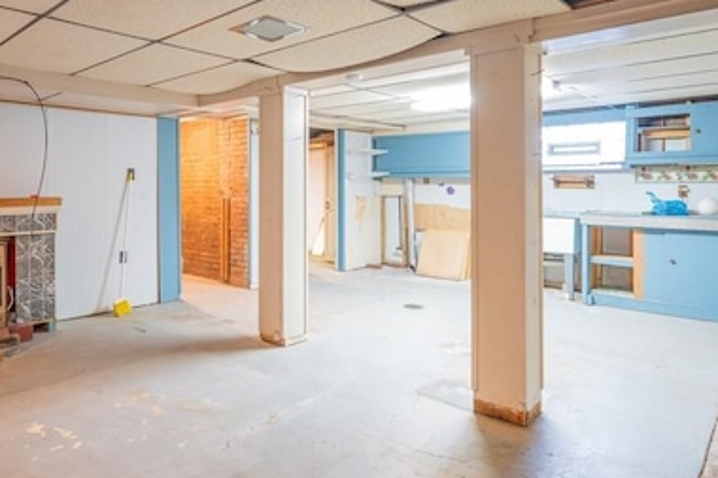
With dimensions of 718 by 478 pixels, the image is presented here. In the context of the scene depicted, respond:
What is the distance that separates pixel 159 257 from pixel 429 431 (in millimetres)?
3745

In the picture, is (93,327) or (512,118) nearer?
(512,118)

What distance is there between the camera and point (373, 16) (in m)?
2.49

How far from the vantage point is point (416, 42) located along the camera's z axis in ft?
9.88

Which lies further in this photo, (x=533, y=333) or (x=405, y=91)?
(x=405, y=91)

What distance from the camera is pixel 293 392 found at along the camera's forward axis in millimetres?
3342

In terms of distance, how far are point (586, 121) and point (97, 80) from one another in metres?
5.46

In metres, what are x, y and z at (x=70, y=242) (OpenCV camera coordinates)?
(-2.91, 0.04, 4.69)

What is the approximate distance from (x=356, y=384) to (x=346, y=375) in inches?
6.7

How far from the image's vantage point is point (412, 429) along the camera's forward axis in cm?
296

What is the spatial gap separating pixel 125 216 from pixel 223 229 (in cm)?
164

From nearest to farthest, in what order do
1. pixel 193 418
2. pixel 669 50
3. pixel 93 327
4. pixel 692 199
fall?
1. pixel 193 418
2. pixel 669 50
3. pixel 93 327
4. pixel 692 199

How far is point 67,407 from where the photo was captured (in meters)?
2.91

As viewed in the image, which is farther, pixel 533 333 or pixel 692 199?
pixel 692 199

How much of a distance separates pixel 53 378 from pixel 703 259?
5.91 meters

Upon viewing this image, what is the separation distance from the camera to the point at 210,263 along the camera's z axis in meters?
6.86

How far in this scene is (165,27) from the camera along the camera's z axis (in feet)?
8.26

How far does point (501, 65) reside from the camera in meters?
2.87

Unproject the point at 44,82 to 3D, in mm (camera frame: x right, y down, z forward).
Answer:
(-2457, -1219, 3465)

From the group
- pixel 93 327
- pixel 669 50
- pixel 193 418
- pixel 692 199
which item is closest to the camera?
pixel 193 418

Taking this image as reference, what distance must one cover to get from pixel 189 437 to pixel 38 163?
10.7ft

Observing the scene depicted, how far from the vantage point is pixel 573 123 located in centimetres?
644

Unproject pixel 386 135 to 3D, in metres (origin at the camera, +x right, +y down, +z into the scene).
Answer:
(0.40, -1.73, 8.19)
